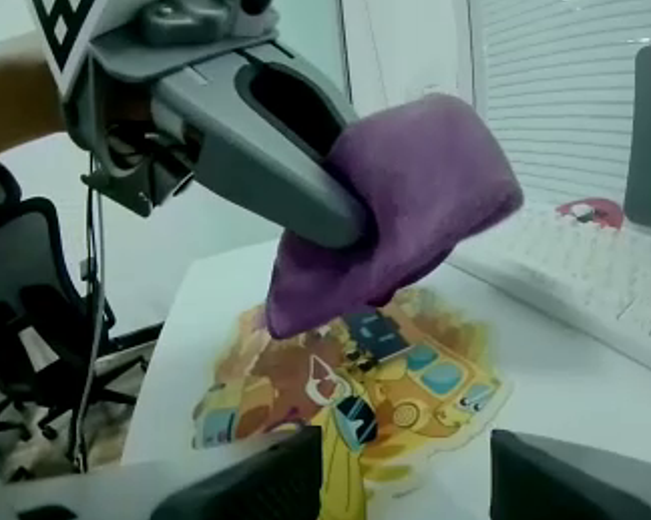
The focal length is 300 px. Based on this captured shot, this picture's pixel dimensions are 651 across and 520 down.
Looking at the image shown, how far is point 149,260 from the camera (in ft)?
5.149

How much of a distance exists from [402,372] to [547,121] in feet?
1.780

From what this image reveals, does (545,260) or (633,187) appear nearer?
(545,260)

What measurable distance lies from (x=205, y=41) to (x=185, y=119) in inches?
1.88

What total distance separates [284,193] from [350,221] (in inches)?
1.21

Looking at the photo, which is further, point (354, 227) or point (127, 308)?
point (127, 308)

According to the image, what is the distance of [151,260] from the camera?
1.570 m

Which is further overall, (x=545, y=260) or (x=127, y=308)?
(x=127, y=308)

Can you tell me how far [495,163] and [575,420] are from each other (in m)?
0.136

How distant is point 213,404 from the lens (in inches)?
7.24

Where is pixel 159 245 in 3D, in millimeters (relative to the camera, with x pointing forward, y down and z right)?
(1552, -78, -862)

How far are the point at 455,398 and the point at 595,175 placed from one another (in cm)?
47.9

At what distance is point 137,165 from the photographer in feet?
0.486

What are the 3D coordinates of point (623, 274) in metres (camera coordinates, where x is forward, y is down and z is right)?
(0.158, 0.007, 0.220)

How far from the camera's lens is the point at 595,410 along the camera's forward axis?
0.352 feet

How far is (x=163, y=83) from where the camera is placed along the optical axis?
0.120m

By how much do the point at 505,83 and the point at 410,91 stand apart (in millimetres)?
1376

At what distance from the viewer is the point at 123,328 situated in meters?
1.665

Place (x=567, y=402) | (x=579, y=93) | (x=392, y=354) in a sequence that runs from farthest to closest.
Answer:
(x=579, y=93) > (x=392, y=354) > (x=567, y=402)

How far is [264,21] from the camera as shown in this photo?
145mm

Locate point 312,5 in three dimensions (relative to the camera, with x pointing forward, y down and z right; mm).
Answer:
(1257, -1221, -120)

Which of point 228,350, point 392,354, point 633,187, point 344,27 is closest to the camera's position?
point 392,354

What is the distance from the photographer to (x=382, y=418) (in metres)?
0.146
